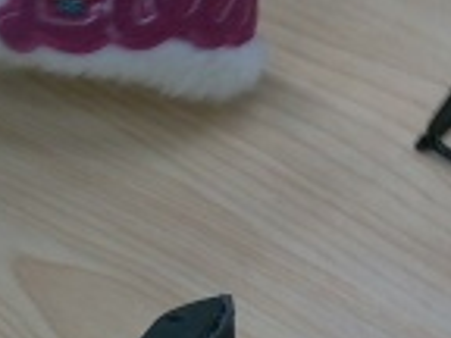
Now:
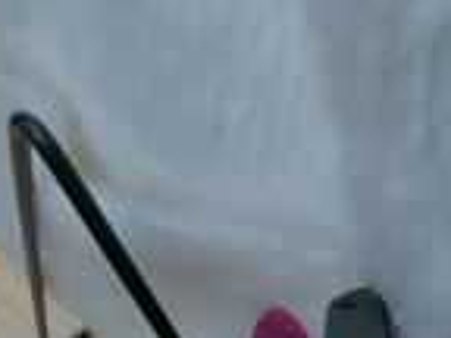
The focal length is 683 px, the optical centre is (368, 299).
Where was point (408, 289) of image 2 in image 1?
out of view
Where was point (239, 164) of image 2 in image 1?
out of view
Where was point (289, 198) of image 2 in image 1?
out of view
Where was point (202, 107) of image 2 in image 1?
out of view
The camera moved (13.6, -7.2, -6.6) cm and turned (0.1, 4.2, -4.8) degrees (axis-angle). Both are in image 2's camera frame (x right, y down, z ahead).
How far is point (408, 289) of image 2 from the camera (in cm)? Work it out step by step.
Same point in image 1: out of view, so can't triangulate
Depth ≈ 9.2 cm
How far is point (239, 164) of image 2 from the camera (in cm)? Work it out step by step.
Same point in image 1: out of view, so can't triangulate
Depth ≈ 11.1 cm
